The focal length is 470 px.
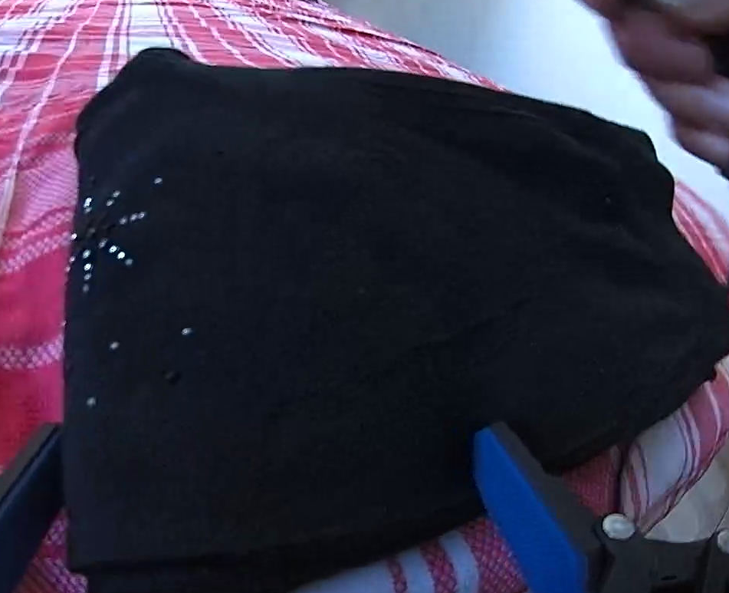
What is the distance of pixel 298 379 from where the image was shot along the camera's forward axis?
0.101 metres

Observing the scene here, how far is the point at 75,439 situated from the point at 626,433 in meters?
0.161

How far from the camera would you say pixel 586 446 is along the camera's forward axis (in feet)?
0.412

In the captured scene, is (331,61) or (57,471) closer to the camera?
(57,471)

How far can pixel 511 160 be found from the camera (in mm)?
175

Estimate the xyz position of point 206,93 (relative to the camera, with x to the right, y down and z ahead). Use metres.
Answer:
(-0.050, -0.068, 0.138)

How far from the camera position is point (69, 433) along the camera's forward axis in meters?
0.080

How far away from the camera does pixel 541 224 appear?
0.539ft

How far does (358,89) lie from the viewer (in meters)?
0.164

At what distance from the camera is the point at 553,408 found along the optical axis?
0.124 metres

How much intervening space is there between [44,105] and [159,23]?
0.380m

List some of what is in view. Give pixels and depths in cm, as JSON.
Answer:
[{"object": "black pants", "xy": [362, 308], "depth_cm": 11.6}]

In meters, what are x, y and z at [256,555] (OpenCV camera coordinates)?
(-0.019, 0.050, 0.079)

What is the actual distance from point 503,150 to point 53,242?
0.170 meters

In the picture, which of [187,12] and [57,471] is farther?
[187,12]

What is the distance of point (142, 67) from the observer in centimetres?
14.0

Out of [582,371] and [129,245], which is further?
[582,371]

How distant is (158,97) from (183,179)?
42 mm
